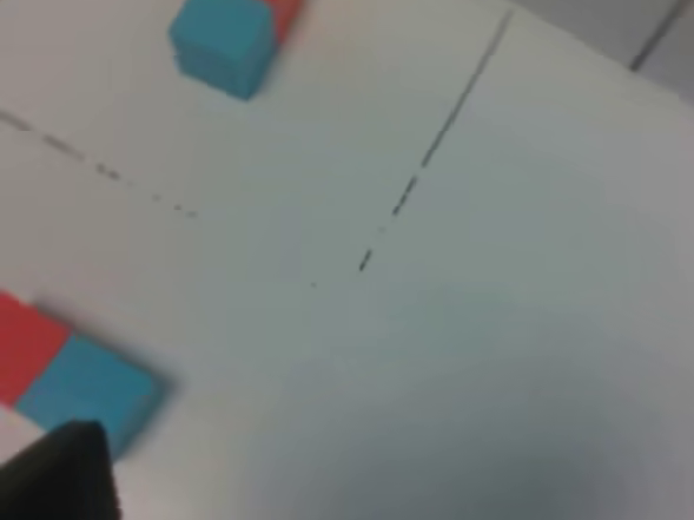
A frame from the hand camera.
In a Ken Burns effect going from the template seen at (223, 34) to the cyan block seen at (88, 388), does the view drift left or right?
left
The arm nudges the cyan block seen at (88, 388) directly toward the template seen at (223, 34). In which image direction does the cyan block seen at (88, 388) move, left or right?
right
Turn the image upside down: which of the template seen at (223, 34) or the cyan block seen at (88, 388) would now appear higher?
the cyan block
